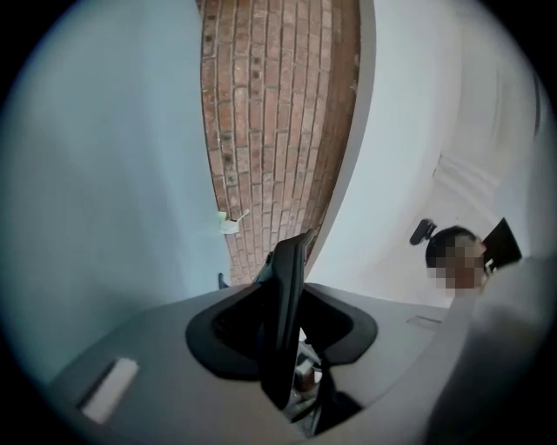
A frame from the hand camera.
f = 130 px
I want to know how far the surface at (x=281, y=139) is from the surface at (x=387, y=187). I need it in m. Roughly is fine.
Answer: 0.79 metres or so.
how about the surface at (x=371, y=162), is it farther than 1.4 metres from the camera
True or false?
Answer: false
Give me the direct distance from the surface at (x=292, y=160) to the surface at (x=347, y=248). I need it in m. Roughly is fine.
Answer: Around 0.92 metres.
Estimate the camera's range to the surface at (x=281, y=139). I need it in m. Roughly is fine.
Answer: Roughly 0.54 metres from the viewpoint.
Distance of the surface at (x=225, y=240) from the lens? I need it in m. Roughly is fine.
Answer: That's 0.80 metres.
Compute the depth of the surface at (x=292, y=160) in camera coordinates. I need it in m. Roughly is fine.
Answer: Around 0.61 metres.
